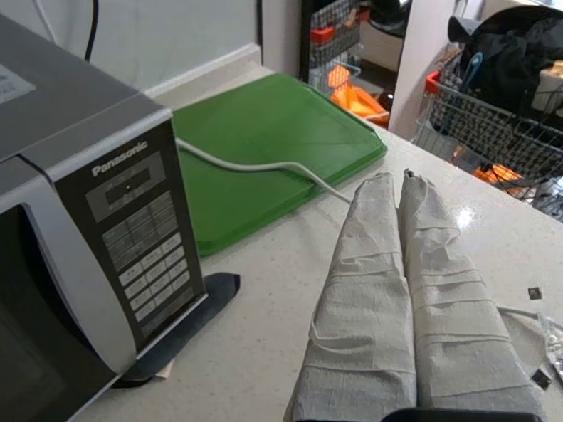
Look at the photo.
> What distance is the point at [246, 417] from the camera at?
Around 48.6 cm
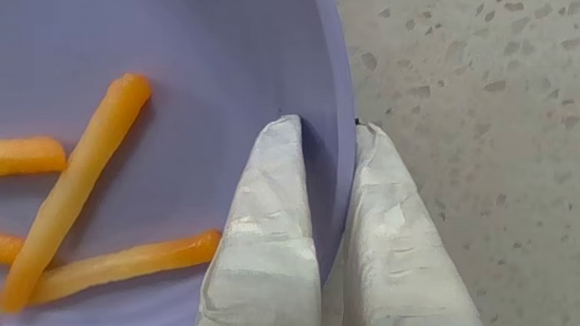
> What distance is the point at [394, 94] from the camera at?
Around 14.7 cm
